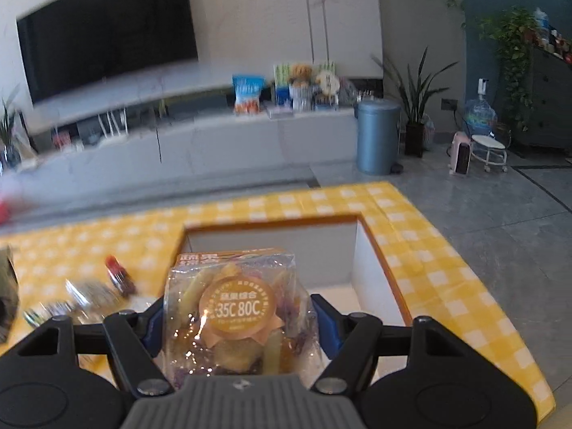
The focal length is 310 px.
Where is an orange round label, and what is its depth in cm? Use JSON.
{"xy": [238, 307], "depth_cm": 11.1}
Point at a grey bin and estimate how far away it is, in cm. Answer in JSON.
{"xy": [377, 145], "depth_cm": 146.3}
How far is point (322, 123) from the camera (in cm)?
160.5
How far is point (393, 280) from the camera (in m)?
0.242
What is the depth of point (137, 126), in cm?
180.1
